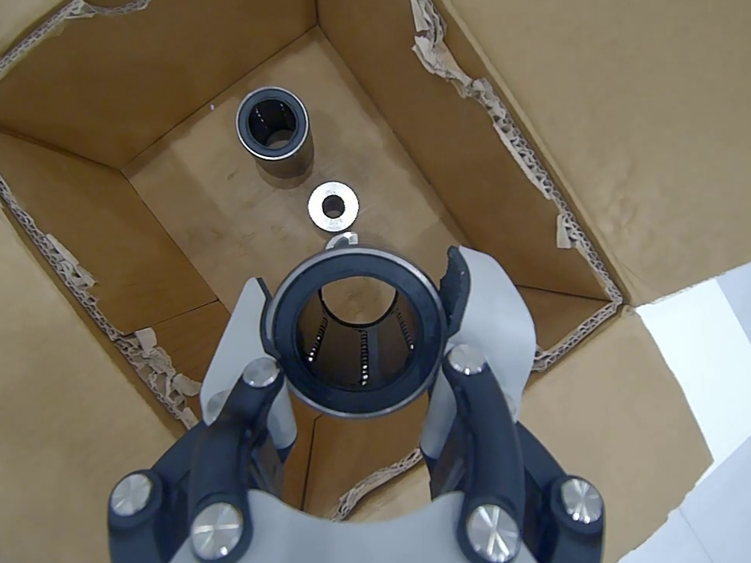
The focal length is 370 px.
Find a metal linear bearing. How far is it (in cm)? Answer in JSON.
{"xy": [292, 337], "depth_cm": 10.4}
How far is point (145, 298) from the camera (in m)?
0.221
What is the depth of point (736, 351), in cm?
37.4
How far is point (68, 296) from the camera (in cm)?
17.2
